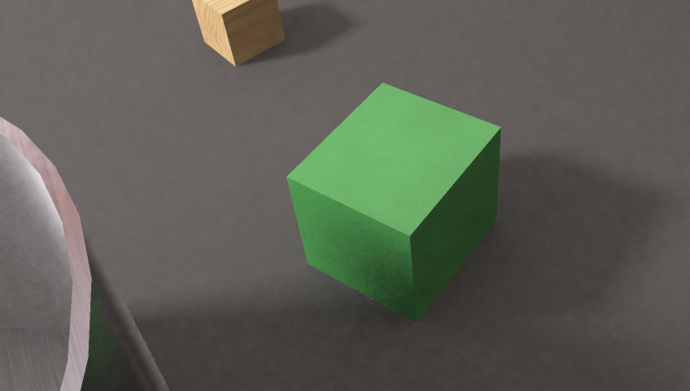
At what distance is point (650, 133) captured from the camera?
0.851 ft

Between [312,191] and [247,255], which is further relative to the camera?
[247,255]

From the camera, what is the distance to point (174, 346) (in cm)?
22.3

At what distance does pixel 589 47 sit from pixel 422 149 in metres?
0.12

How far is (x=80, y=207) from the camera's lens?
26.7 centimetres

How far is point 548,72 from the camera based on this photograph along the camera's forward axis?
0.943 feet

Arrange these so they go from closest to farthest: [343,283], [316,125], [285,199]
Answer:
[343,283] < [285,199] < [316,125]

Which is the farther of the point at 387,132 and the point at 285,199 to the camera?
the point at 285,199

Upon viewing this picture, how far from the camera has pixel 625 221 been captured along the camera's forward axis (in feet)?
0.77

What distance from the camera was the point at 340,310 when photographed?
22.5cm

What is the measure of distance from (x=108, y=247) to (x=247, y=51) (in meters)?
0.10

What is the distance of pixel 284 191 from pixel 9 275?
92 mm

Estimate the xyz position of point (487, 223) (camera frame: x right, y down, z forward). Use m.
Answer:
(0.045, 0.009, 0.236)

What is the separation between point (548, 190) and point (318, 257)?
79 mm

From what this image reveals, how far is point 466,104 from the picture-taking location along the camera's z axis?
0.28 metres

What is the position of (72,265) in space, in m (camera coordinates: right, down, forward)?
(-0.044, 0.011, 0.122)

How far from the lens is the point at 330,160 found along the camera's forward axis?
21.2 centimetres
